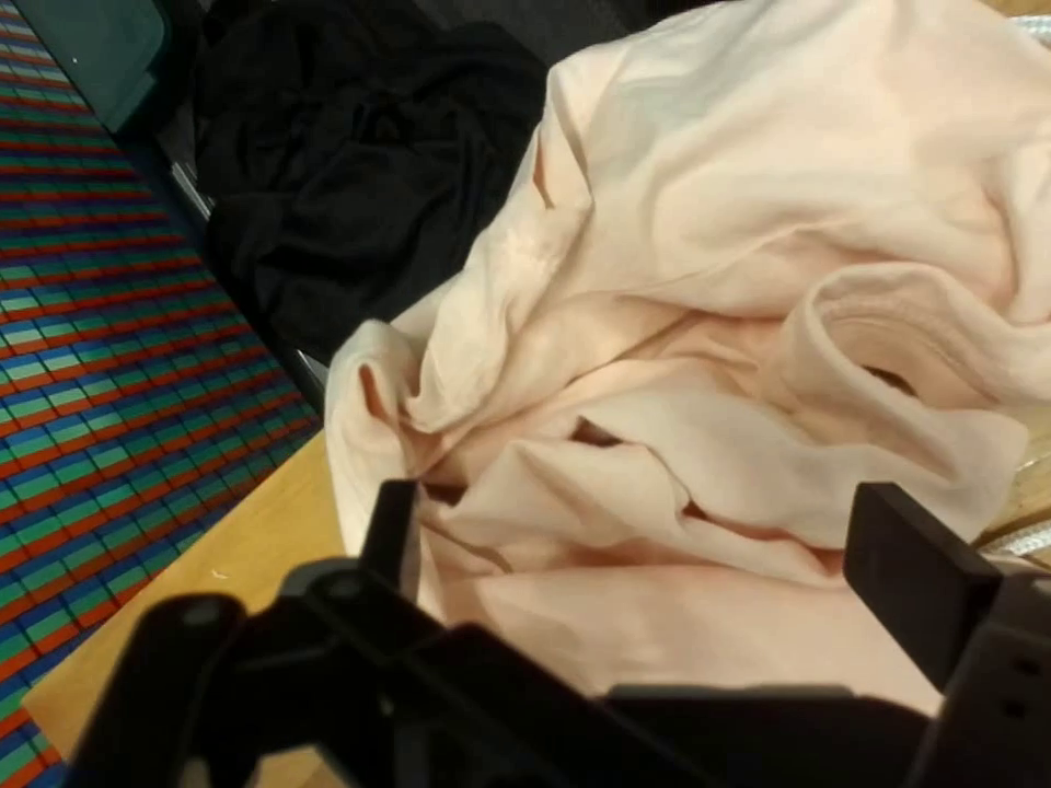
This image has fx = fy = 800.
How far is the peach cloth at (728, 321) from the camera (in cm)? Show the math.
Real size ≈ 14.4 cm
Endpoints: (514, 185), (1004, 497)
Size in the image = √((1004 - 514)² + (497 - 185)²) = 581 px
Distance = focal length · real size / size in the image = 800 · 14.4 / 581 = 19.8 cm
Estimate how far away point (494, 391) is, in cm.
23.0
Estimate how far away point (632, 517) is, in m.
0.204
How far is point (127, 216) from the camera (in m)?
1.105
